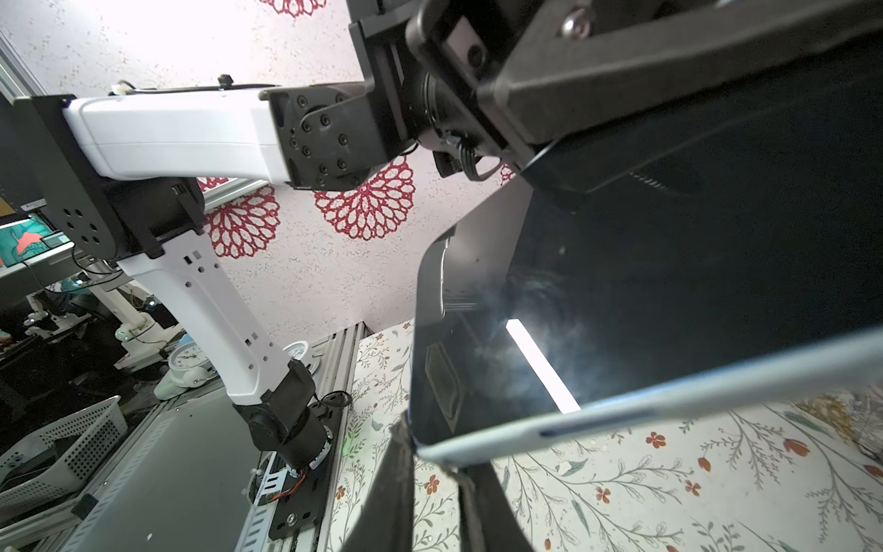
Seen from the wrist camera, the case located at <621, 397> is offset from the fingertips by 30 millimetres right.
